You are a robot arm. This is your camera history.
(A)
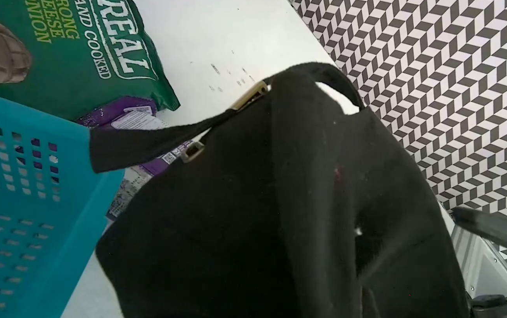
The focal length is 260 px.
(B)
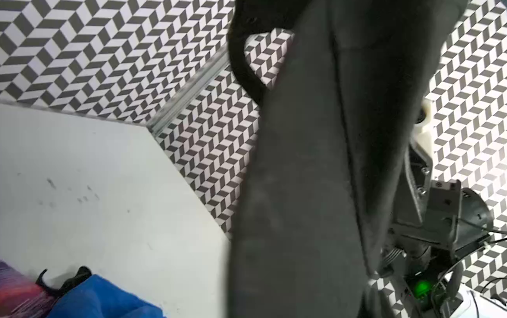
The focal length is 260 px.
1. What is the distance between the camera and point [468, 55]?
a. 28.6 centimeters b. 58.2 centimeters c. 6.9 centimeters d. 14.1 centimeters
b.
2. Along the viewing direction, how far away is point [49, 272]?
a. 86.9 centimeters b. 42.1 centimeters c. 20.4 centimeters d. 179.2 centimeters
b.
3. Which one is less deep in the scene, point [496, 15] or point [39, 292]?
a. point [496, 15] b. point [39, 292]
b.
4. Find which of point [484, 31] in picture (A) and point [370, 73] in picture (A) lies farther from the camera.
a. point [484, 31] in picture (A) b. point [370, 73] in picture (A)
b.
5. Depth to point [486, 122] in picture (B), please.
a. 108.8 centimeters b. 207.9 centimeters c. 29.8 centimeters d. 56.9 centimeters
d.
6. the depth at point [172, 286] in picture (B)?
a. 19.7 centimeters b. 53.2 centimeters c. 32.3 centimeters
b.
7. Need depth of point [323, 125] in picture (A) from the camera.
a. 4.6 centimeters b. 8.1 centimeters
b.
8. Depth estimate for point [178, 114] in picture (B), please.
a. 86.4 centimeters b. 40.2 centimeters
a.
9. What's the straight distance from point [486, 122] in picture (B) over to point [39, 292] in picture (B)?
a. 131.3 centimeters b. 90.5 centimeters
b.
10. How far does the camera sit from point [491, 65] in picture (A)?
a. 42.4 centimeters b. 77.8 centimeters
a.
